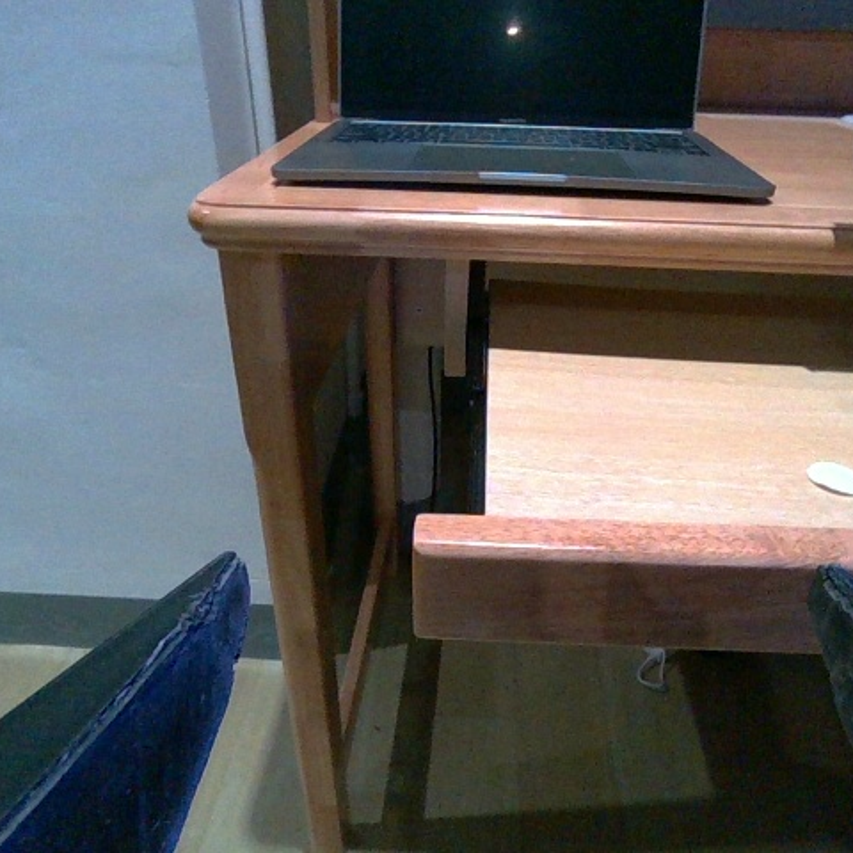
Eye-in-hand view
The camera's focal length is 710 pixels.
The distance between the lens and the small white disc is 12 inches.
The left/right gap between the gripper fingers and the small white disc measures 6 inches to the right.
